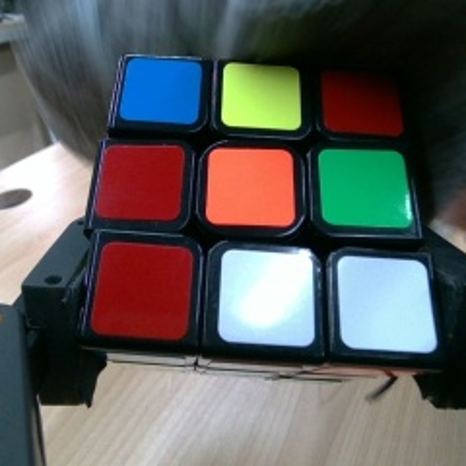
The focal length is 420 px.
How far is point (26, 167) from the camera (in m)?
0.556
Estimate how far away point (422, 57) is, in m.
0.101
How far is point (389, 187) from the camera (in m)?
0.083
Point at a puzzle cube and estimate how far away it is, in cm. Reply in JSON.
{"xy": [261, 208], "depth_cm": 8.2}
